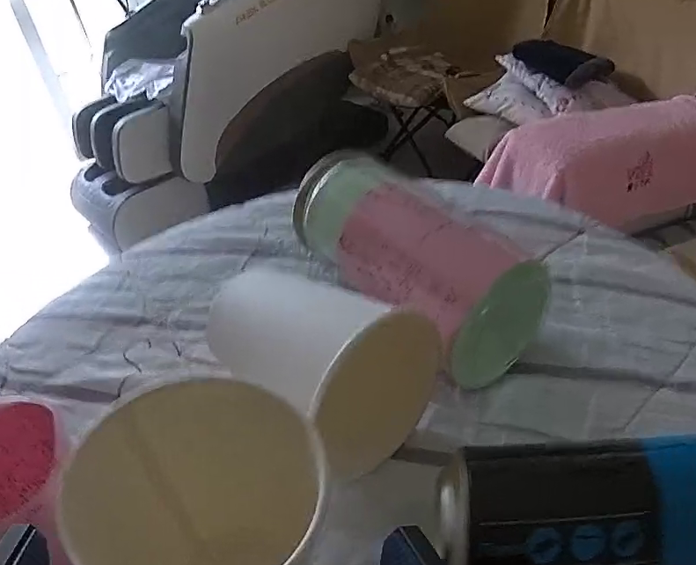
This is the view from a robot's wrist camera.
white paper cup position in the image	(201, 518)
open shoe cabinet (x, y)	not in frame
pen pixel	pen not visible
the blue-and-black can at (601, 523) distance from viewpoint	0.13 m
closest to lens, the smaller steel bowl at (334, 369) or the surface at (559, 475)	smaller steel bowl not found
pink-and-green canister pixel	(425, 267)
